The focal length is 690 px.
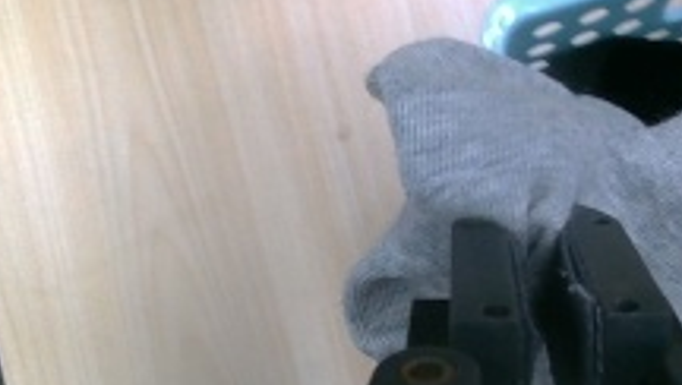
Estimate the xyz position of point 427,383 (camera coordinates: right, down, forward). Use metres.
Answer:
(0.009, 0.019, 0.068)

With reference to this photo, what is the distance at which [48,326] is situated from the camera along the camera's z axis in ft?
0.951

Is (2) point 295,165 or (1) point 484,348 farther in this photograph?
(2) point 295,165

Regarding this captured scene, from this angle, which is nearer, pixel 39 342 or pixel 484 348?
pixel 484 348

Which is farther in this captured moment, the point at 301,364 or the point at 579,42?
the point at 301,364

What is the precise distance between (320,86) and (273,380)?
11.8cm

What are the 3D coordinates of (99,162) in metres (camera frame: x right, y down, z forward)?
(-0.093, -0.012, 0.295)

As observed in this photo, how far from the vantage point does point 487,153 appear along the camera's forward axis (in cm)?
12.5

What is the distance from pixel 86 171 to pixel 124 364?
78mm

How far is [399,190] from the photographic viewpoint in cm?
27.5

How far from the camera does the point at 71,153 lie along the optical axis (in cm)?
29.7

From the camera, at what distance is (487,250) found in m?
0.095

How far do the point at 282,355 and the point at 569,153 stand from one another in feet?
0.570

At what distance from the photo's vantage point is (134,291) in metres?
0.286

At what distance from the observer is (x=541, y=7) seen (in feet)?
0.627

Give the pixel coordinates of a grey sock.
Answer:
(623,206)

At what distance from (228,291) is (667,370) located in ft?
0.753

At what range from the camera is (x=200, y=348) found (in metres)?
0.280

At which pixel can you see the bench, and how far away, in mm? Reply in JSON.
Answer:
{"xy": [165, 159], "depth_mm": 291}
